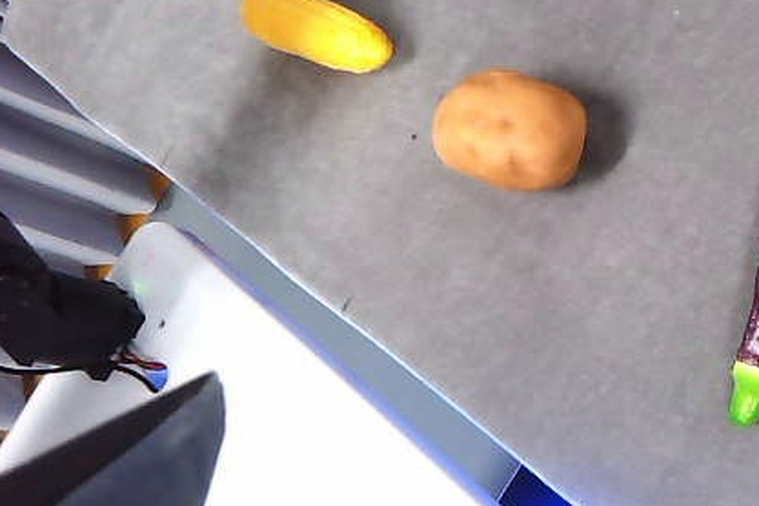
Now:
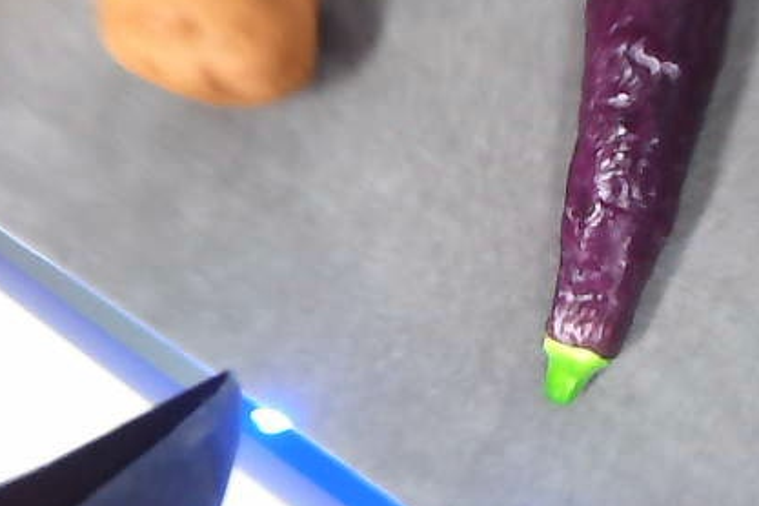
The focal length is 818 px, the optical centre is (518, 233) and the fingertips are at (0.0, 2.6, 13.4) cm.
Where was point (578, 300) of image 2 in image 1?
out of view
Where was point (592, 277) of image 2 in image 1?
out of view
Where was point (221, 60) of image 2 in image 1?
[523, 149]
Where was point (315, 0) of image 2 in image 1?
[585, 125]
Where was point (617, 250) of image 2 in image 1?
out of view
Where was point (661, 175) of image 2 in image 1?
out of view
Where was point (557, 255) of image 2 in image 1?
[748, 305]
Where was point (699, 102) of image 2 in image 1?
out of view
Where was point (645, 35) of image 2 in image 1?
out of view
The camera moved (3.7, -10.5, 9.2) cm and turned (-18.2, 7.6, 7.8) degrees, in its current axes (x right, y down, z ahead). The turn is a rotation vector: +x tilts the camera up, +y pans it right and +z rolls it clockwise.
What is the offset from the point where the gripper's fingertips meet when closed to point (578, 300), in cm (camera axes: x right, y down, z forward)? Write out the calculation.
Same point in image 1: out of view, so can't triangulate
Estimated depth ≈ 26.5 cm
Right of the camera = (x - centre x) × depth / focal length = (578 - 518) × 26.5 / 818 = 1.9 cm
Down from the camera = (y - centre y) × depth / focal length = (300 - 233) × 26.5 / 818 = 2.2 cm
Offset = (right, down, depth) - fingertips = (1.9, 2.2, 26.5) - (0.0, 2.6, 13.4) = (1.9, -0.4, 13.1) cm
Between the fingers? no
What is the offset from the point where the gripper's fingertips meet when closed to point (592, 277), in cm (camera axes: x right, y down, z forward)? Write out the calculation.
Same point in image 1: out of view, so can't triangulate
Estimated depth ≈ 26.1 cm
Right of the camera = (x - centre x) × depth / focal length = (592 - 518) × 26.1 / 818 = 2.4 cm
Down from the camera = (y - centre y) × depth / focal length = (277 - 233) × 26.1 / 818 = 1.4 cm
Offset = (right, down, depth) - fingertips = (2.4, 1.4, 26.1) - (0.0, 2.6, 13.4) = (2.4, -1.2, 12.7) cm
Between the fingers? no
